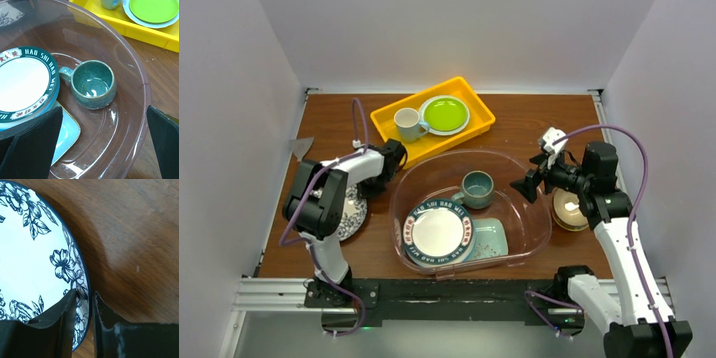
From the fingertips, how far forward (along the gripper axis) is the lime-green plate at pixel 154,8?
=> 0.396 metres.
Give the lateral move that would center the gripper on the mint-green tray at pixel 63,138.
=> Left 0.094 metres.
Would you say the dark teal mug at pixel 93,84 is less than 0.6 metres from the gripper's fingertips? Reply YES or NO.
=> YES.
